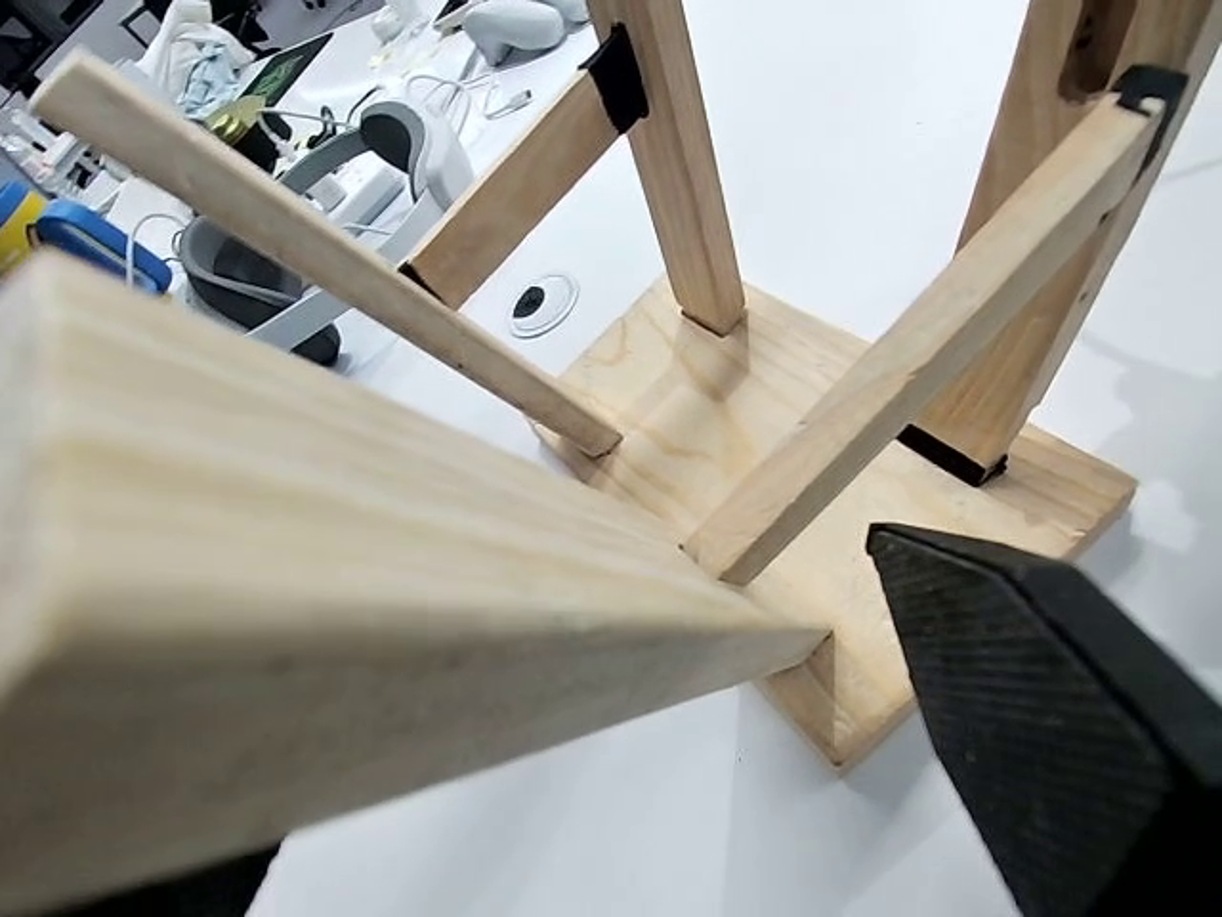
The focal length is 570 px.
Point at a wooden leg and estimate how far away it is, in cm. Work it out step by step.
Position in the image: (673, 144)
Edge pixels: (640, 172), (713, 150)
Span in pixels = √((713 − 640)² + (172 − 150)²) = 76 px
True span ≈ 3.3 cm
Distance = focal length × true span / span in pixels = 570 × 3.3 / 76 = 24.8 cm
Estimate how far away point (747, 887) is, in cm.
20.2
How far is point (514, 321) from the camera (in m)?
0.41
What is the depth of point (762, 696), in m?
0.23
